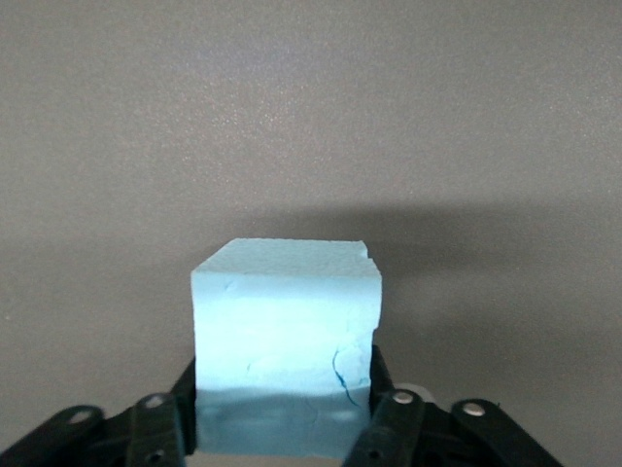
**Question:** How far back from the lens is the surface at <591, 196> in millimeters? Roughly is fine.
**Answer:** Somewhere near 159 mm.

**Question:** The blue block seen at <284, 331> and the surface at <19, 214>: which of them is farther from the lens?
**Answer:** The surface at <19, 214>.

**Question:** How much more distant from the viewpoint is the surface at <176, 74> than the surface at <351, 372> in millimeters? Roughly is fine.
**Answer:** 47 mm farther.

**Question:** Need depth of the surface at <179, 154> from the camera. Give it in millimeters. Roughly is fine.
**Answer:** About 164 mm.

